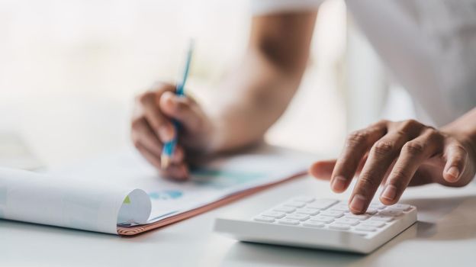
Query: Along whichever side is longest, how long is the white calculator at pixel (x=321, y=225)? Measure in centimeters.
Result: 16.3 centimeters
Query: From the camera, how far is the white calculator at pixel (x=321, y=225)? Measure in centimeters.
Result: 82.8 centimeters
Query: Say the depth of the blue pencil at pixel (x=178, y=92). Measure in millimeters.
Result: 1229 millimeters
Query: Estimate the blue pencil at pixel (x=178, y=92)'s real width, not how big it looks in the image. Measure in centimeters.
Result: 0.6 centimeters
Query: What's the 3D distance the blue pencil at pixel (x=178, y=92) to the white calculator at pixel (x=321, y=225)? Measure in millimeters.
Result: 441 millimeters
